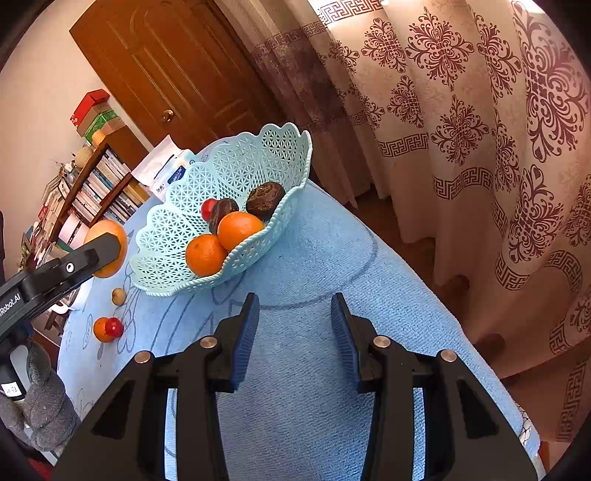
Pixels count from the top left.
Q: Can you see whether the point at x=277, y=65 or the point at x=348, y=349 is farther from the camera?
Options: the point at x=277, y=65 | the point at x=348, y=349
A: the point at x=277, y=65
Q: How far from the camera would you say the point at x=273, y=390 is?
Options: 2 inches | 4 inches | 3 inches
A: 4 inches
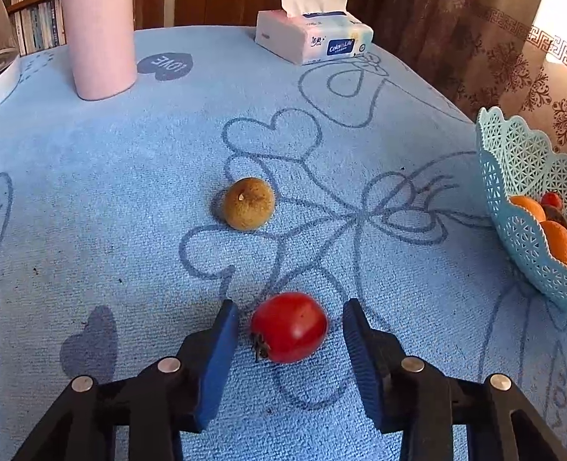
Q: Can you see whether the point at x=128, y=394 or the point at x=96, y=75 is farther from the camera?
Options: the point at x=128, y=394 | the point at x=96, y=75
A: the point at x=96, y=75
Q: How far from the camera would you say the point at x=108, y=283 is?
Options: 5 inches | 11 inches | 2 inches
A: 5 inches
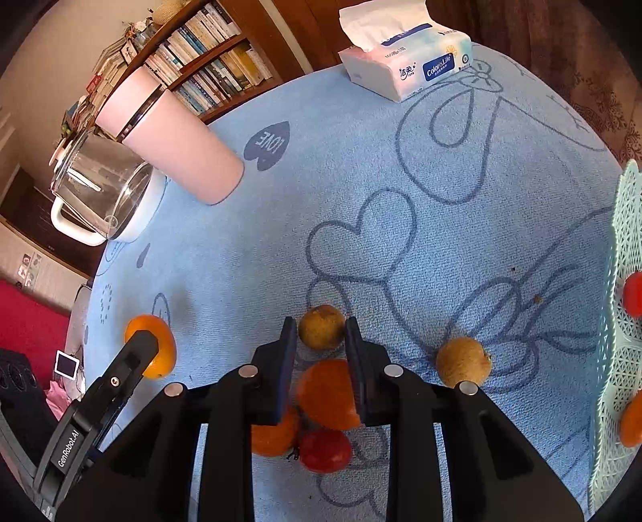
Q: Can you see whether the point at x=200, y=235 or the point at x=129, y=262 is farther from the camera?
Options: the point at x=129, y=262 | the point at x=200, y=235
A: the point at x=129, y=262
Q: How far from the camera would you say the point at x=277, y=439 is?
Options: 2 inches | 3 inches | 4 inches | 6 inches
A: 4 inches
